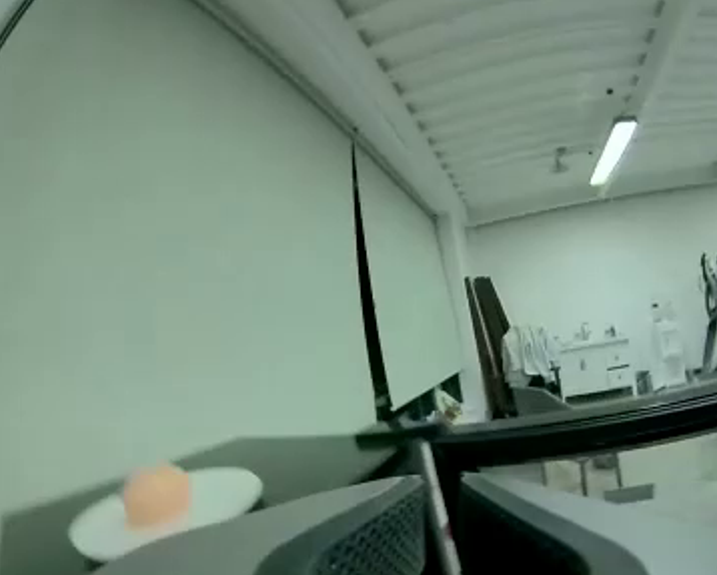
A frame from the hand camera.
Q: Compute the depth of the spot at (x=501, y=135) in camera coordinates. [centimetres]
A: roughly 252.4 cm
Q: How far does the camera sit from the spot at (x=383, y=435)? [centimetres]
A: roughly 30.7 cm
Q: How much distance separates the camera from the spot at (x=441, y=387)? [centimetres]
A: roughly 286.5 cm
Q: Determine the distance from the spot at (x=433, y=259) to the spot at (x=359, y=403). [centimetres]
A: roughly 195.6 cm
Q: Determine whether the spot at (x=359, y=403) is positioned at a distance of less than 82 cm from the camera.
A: no
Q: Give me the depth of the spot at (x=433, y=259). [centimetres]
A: roughly 308.5 cm
